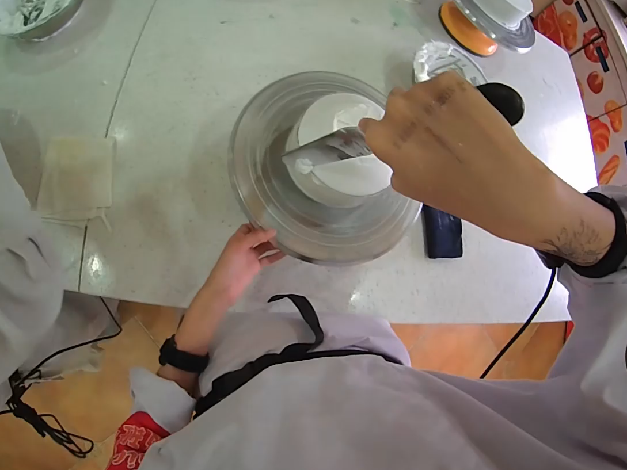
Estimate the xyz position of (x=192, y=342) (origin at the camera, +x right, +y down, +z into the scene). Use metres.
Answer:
(-0.140, 0.125, 0.380)

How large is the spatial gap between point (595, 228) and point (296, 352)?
1.096ft

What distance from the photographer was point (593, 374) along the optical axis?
0.162 metres

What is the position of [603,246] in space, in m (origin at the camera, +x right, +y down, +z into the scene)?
(0.201, 0.008, 0.184)

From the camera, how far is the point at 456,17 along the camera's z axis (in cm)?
79.9

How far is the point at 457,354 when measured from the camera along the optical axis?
4.998 feet

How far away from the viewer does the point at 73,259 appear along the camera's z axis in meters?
0.495

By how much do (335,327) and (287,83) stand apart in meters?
0.355

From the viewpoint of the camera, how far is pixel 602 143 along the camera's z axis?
163.2 centimetres

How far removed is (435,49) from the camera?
0.677m

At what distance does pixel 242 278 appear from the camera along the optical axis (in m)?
0.449

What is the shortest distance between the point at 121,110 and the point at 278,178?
0.362 metres

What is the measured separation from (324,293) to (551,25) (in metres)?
2.917

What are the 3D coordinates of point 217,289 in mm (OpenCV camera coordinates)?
(-113, 65, 406)

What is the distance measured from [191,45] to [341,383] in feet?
2.216

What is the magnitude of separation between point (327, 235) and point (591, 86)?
2444 millimetres

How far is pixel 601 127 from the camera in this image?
1.642 m

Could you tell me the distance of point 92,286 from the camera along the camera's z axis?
50.6 centimetres
